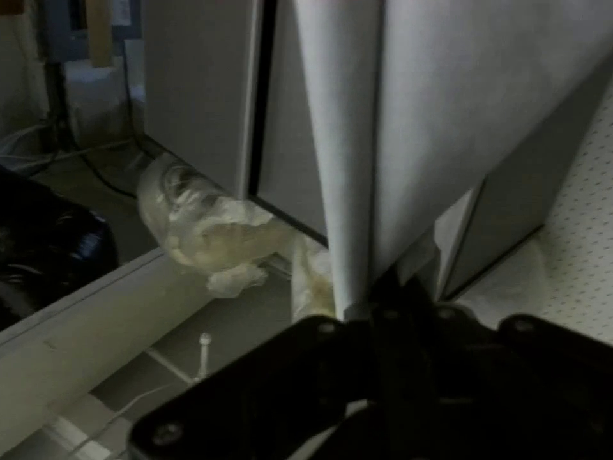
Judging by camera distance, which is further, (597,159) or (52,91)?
(52,91)

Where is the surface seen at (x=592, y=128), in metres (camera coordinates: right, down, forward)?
(0.646, -0.229, 1.056)

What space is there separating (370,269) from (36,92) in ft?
10.415

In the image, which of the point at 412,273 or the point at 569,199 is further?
the point at 569,199

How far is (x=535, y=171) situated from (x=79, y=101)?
2687mm

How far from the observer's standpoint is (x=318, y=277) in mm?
959

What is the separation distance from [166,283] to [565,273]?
1.163 m

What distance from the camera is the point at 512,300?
956mm

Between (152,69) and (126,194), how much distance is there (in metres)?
1.654

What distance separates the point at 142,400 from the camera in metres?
1.436

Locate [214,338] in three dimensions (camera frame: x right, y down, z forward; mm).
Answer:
(-337, 401, 1723)

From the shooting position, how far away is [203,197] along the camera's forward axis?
3.481 ft

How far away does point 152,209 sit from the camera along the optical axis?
45.32 inches

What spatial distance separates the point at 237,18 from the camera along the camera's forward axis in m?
0.842

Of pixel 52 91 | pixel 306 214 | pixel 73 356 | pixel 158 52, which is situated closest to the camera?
pixel 306 214

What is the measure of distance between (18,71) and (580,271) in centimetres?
298.0

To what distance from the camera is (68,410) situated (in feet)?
4.266

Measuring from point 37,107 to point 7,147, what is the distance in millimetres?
308

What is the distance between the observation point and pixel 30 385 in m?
1.140

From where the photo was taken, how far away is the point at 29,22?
256.2 centimetres

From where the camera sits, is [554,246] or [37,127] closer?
[554,246]

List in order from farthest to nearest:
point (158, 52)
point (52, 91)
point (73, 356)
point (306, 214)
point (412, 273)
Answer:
point (52, 91), point (73, 356), point (158, 52), point (306, 214), point (412, 273)

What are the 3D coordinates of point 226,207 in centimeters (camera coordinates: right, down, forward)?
(-17.9, -5.1, 104.9)
